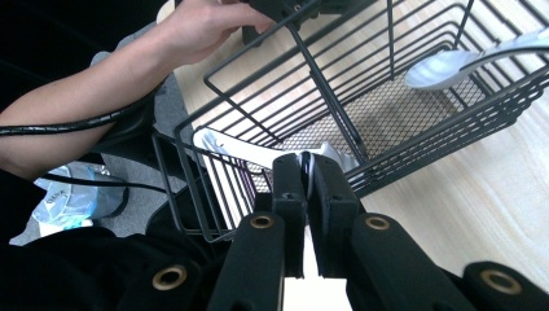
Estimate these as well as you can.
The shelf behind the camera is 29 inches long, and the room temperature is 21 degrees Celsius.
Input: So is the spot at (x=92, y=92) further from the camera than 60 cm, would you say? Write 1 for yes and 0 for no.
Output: 0
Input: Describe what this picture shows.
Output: A black gripper reaches into a black wire basket holding white utensils on a pale wood-look table, with a person's arm at the upper left.
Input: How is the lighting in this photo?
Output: The light is uneven, with a bright tabletop and very dark areas on the left and around the gripper.
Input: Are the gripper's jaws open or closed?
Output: Mostly closed
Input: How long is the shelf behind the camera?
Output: The shelf is 29 inches long.
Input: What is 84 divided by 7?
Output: 84 divided by 7 is 12.
